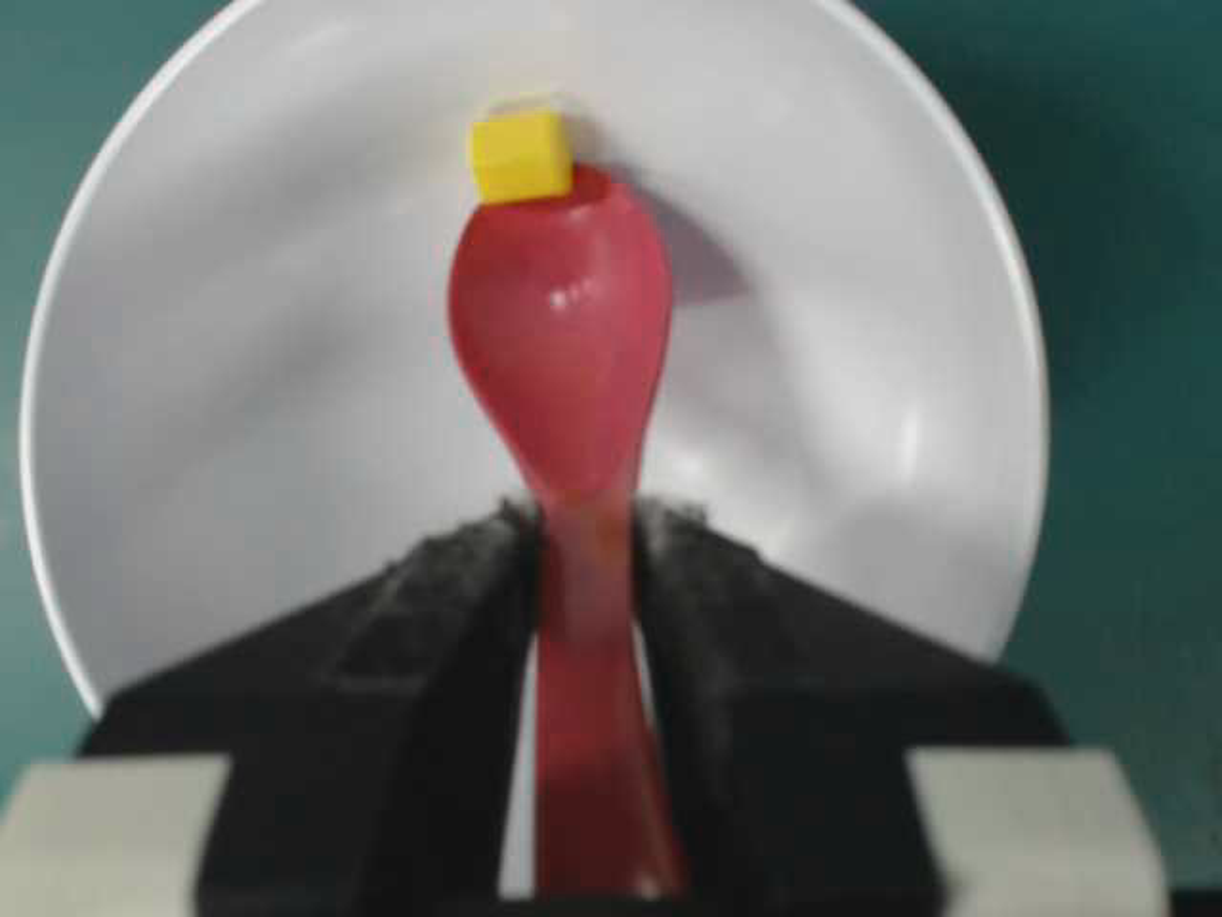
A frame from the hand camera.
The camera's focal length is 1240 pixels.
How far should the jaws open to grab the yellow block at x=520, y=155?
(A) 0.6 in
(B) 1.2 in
A

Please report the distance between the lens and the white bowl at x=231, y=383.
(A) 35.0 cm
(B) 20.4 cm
B

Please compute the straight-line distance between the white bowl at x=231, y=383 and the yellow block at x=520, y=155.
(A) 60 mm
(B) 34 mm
A

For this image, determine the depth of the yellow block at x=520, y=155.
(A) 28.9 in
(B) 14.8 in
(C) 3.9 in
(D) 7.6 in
D

